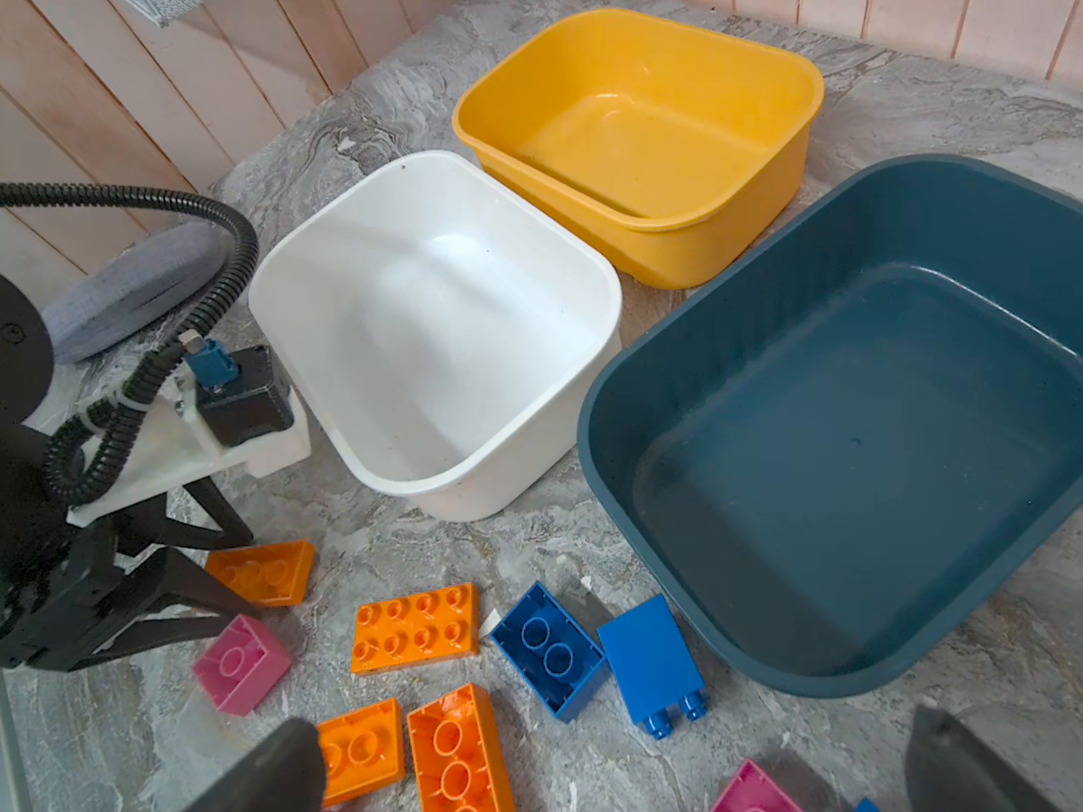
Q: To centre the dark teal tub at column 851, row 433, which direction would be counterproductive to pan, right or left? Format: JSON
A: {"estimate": "left"}
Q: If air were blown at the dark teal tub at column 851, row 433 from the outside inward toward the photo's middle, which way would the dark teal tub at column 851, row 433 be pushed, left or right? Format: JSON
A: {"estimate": "left"}
